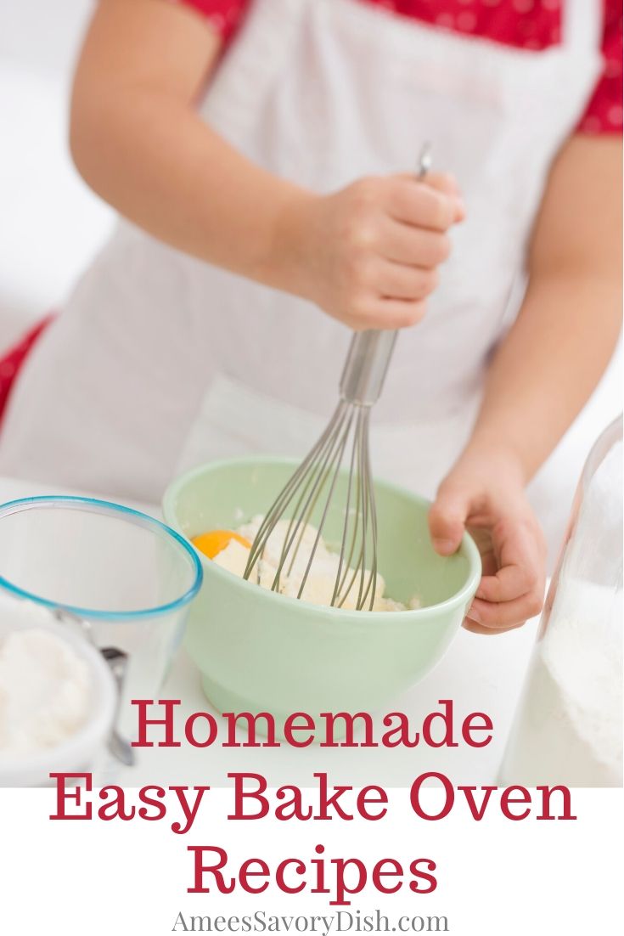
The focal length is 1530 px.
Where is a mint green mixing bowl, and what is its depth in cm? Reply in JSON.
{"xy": [306, 633], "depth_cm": 67.4}
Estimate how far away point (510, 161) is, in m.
1.056
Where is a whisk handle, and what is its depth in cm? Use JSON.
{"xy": [373, 342], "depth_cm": 73.7}
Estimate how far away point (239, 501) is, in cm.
82.3
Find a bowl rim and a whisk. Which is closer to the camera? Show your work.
Bowl rim: at (302, 604), depth ≈ 66.8 cm
Whisk: at (330, 466), depth ≈ 78.8 cm
Depths: 66.8 < 78.8
Answer: bowl rim
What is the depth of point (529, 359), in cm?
101.8
